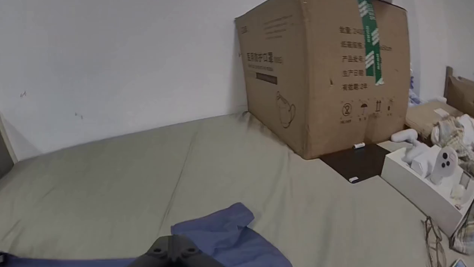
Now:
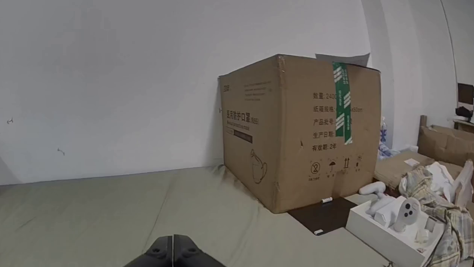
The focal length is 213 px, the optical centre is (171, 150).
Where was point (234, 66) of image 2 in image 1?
[250, 7]
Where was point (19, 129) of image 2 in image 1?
[33, 101]
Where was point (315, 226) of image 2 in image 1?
[349, 173]
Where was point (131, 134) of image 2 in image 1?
[148, 88]
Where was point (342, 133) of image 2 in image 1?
[373, 73]
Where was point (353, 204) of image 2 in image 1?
[387, 151]
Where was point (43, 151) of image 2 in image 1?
[61, 118]
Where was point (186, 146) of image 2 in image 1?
[206, 94]
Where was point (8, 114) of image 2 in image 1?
[20, 89]
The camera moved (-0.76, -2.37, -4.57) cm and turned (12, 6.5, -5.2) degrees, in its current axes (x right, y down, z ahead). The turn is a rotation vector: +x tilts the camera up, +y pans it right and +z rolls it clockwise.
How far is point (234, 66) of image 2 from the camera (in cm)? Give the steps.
In image 1: (250, 7)
Lens distortion: too large to triangulate
Depth: about 111.9 cm
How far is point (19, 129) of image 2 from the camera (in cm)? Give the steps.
In image 1: (33, 101)
Lens distortion: too large to triangulate
Depth: about 107.7 cm
